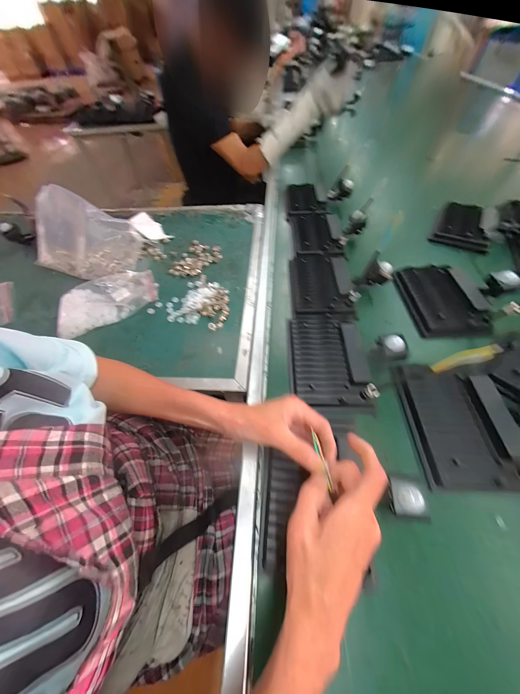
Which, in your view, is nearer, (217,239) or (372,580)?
(372,580)

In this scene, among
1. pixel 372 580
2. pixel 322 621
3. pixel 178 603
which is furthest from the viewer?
pixel 178 603

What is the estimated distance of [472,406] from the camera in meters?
0.325

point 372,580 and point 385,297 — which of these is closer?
point 372,580

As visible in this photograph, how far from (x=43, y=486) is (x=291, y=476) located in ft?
0.788

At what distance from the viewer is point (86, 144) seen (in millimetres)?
1526

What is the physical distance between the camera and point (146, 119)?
4.177 feet

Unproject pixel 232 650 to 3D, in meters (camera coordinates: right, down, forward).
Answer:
(-0.031, 0.350, 0.262)

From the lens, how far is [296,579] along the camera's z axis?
17.2 centimetres

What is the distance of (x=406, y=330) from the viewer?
1.414 ft

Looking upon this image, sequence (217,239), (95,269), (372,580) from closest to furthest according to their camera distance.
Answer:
(372,580)
(95,269)
(217,239)

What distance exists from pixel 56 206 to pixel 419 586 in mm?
921

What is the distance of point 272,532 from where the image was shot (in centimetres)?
26.1

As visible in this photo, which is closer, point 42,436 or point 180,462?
point 42,436

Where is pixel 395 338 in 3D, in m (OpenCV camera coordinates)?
(0.208, -0.014, 0.350)

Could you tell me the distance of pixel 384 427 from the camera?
336 mm

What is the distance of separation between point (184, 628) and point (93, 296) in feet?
1.835

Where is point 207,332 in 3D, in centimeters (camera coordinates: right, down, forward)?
(-9.9, -2.7, 43.0)

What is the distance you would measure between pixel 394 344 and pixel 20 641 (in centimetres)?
44.4

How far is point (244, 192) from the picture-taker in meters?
1.103

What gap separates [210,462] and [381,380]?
1.188 feet

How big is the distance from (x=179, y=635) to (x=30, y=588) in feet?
0.909

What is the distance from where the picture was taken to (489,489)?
286 mm
